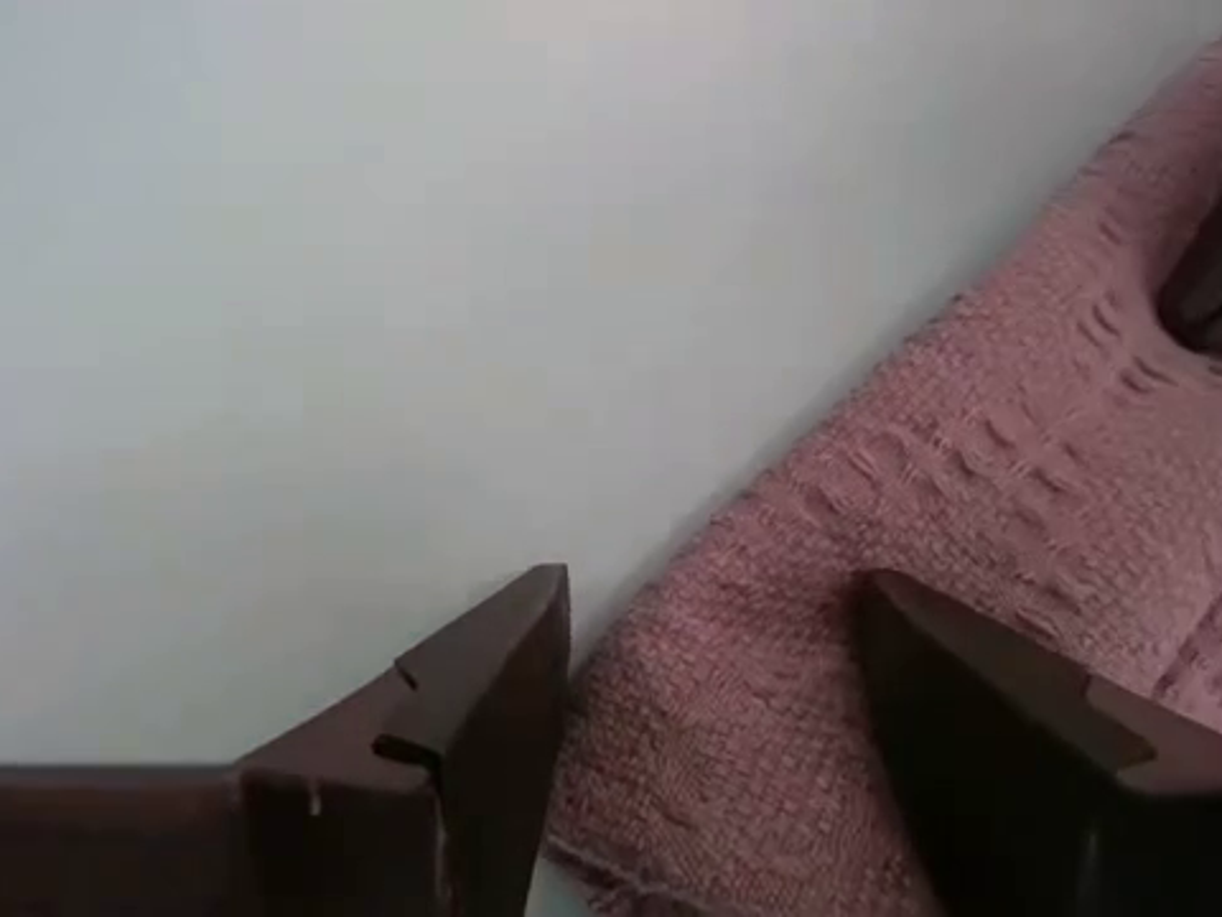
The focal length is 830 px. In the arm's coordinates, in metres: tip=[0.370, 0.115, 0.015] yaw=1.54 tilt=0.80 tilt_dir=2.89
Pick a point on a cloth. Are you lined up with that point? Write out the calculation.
Cloth: pixel (782, 676)
Going straight down, the gripper lands at: (695, 613)
Error right in the image ≈ 0.013 m
Error up in the image ≈ -0.009 m
Image right, in the arm's axes = (cos(yaw), sin(yaw)) = (cos(1.54), sin(1.54)) = (0.031, 1.000)
Image up, in the arm's axes = (-sin(yaw), cos(yaw)) = (-1.000, 0.031)
Move = error right * image right + error up * image up = 0.013 * (0.031, 1.000) + (-0.009) * (-1.000, 0.031) = (0.009, 0.013) m
New position = tip + move = (0.370, 0.115) + (0.009, 0.013) = (0.379, 0.128) m
Distance to move = sqrt(0.009^2 + 0.013^2) = 0.016 m
Lined up (within 0.02 m)? 0.016 < 0.02, so yes
